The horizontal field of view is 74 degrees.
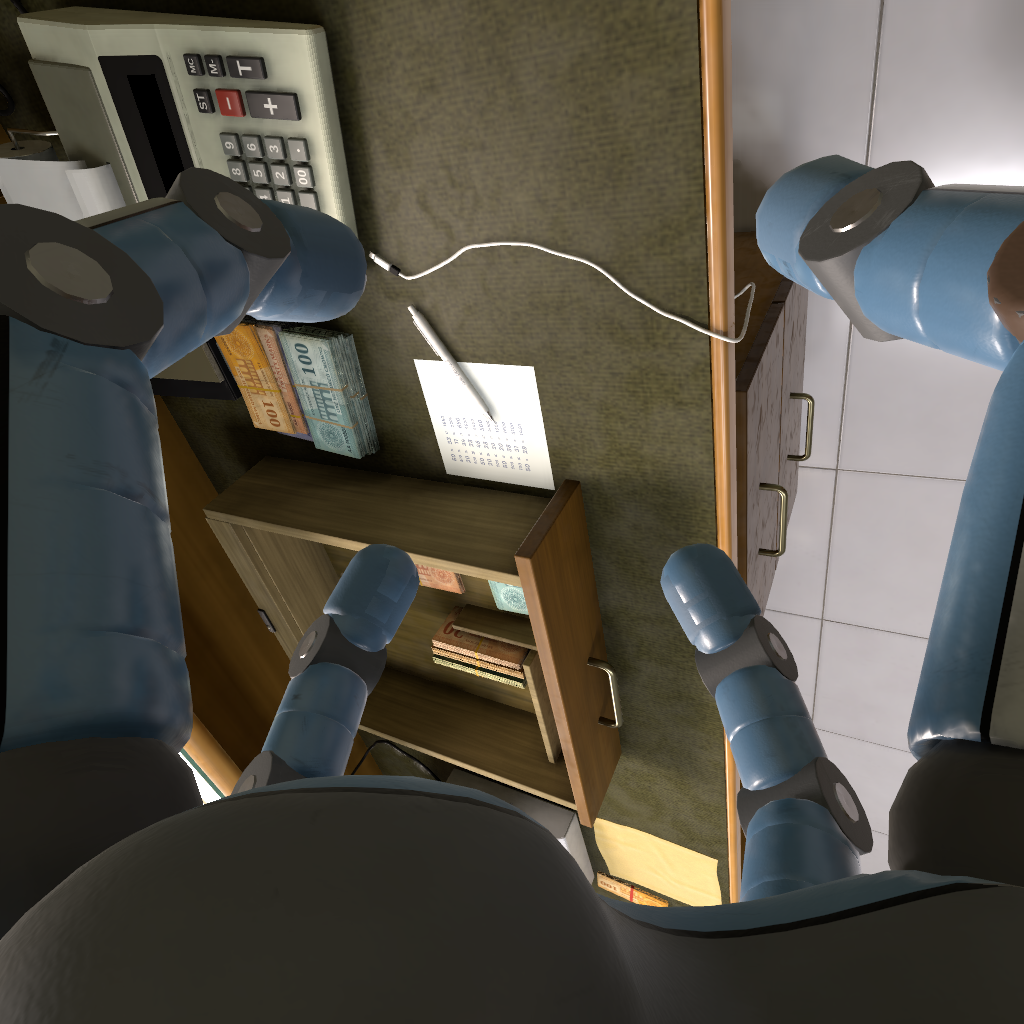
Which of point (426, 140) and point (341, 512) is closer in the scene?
point (426, 140)

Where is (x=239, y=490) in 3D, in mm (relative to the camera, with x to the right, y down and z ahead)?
(-351, -28, 865)

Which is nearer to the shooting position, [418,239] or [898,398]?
[418,239]

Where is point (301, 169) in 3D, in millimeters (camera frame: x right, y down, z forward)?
(-176, -286, 561)

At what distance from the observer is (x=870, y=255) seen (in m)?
0.10

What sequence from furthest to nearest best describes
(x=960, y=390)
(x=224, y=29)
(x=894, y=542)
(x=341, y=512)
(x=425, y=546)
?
(x=894, y=542), (x=960, y=390), (x=341, y=512), (x=425, y=546), (x=224, y=29)

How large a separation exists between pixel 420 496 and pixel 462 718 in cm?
43.1

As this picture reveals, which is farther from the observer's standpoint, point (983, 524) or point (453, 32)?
point (453, 32)

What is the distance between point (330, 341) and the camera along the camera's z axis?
2.261ft

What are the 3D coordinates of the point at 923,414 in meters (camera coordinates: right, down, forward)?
(0.759, -0.180, 1.240)

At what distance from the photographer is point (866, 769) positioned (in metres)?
1.93

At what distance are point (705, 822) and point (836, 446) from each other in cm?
77.9

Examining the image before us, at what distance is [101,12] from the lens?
0.56 metres

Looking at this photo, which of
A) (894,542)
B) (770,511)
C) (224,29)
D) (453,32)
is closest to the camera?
(453,32)

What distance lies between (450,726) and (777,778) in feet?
3.06

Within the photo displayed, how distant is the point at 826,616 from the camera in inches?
64.70

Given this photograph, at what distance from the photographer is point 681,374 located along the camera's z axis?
1.861ft

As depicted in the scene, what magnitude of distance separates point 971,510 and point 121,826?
0.08m

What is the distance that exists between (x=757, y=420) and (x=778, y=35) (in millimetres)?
618

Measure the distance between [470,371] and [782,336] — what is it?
0.50m

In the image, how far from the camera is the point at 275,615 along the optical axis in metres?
0.95

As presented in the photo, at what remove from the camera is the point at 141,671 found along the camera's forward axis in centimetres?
5.8

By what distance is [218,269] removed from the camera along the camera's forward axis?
10.1 centimetres
